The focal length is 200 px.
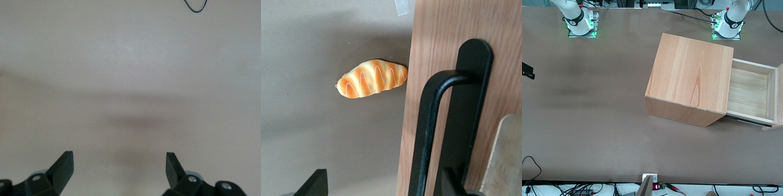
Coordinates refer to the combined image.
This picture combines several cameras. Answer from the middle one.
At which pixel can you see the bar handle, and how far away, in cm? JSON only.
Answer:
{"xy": [424, 142], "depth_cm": 12.9}

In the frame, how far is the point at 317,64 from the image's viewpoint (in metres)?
0.340

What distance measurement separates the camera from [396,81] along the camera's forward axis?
368 mm

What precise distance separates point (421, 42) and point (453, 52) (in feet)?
0.149

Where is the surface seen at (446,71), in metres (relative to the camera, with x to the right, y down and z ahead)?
(0.036, -0.018, 0.128)

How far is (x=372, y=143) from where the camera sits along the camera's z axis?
42.7 centimetres

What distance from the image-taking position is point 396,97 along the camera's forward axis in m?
0.412

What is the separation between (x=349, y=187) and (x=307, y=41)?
32.3 centimetres

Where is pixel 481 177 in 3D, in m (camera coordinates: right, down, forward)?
(0.063, 0.056, 0.134)

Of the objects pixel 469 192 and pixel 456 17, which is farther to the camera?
pixel 456 17

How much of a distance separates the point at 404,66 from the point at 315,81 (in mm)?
171

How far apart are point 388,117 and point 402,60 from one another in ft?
0.402

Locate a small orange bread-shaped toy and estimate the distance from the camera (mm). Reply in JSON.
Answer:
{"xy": [371, 78], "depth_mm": 343}

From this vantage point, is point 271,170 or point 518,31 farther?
point 271,170

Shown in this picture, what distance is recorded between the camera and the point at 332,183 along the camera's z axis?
0.424 meters

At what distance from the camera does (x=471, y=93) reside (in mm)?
132

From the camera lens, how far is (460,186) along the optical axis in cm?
11.5

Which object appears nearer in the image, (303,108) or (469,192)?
(469,192)

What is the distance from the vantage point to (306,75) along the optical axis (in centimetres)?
33.9
